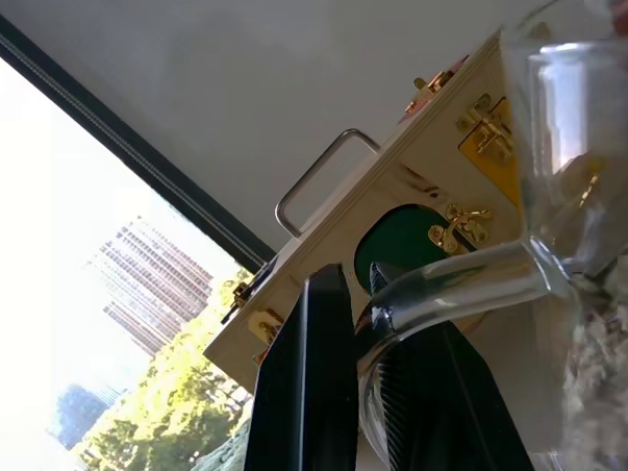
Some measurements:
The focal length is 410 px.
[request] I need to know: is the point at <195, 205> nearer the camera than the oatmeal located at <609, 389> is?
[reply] no
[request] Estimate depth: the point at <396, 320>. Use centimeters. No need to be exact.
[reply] It's 7 centimeters away.
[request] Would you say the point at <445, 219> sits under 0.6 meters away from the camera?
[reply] yes
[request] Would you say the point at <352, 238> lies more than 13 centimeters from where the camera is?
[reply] yes
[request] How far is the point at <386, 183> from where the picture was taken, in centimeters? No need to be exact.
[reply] It's roughly 25 centimeters from the lens.
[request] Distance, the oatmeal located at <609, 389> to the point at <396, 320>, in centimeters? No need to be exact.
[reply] They're about 9 centimeters apart.
